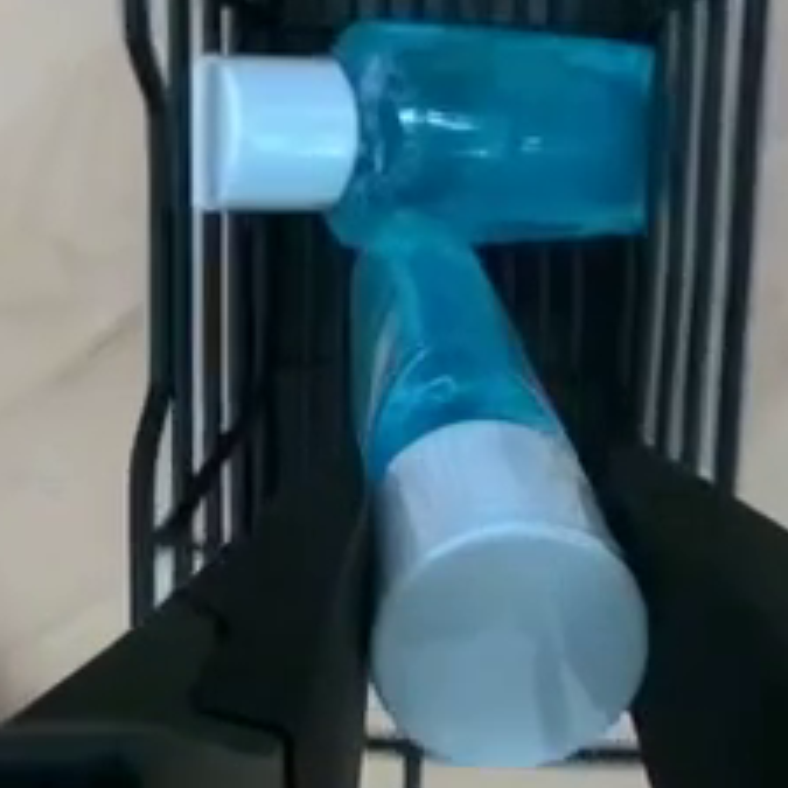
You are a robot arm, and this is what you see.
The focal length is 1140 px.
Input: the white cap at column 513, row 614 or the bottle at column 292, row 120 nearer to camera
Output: The white cap.
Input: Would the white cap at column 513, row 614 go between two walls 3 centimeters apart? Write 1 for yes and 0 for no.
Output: 1
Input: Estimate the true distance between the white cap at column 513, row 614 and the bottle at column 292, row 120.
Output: Roughly 8.8 centimeters.
